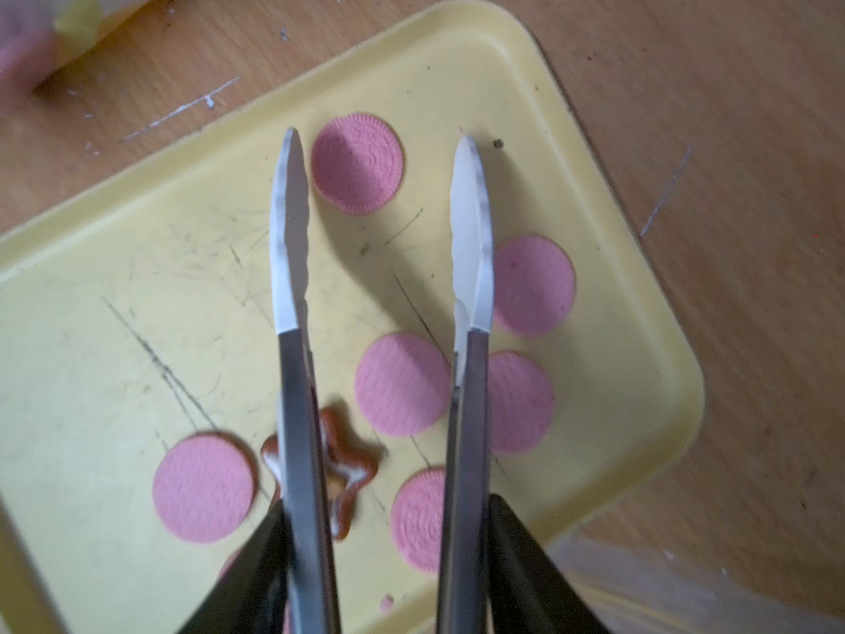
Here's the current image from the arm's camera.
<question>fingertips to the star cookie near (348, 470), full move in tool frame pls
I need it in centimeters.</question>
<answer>left by 1.4, then down by 3.5, then forward by 4.4</answer>
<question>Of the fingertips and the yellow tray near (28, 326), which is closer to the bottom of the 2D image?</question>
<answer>the fingertips</answer>
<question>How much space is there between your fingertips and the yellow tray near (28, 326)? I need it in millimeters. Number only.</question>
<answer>173</answer>
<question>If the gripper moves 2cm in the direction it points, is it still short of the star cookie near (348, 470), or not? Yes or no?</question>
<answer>yes</answer>
